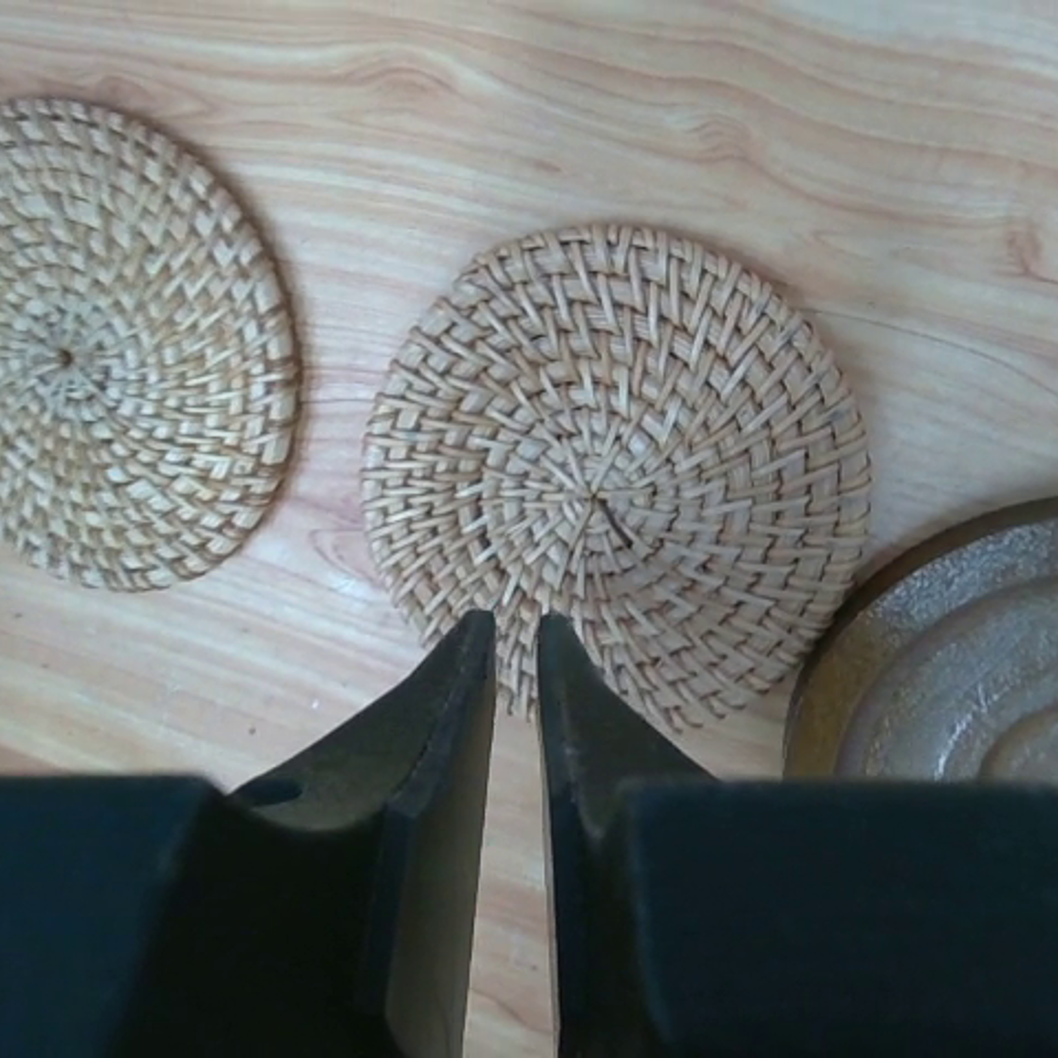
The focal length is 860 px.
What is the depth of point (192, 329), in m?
0.177
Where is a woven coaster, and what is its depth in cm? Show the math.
Pixel: (95, 362)
Edges: (93, 106), (93, 585)
Span in the image = 585 − 106 = 479 px
Physical span ≈ 10.5 cm
Distance = focal length × physical span ÷ span in the image = 860 × 10.5 ÷ 479 = 18.9 cm
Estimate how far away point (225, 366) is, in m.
0.178
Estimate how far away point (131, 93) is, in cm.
17.2
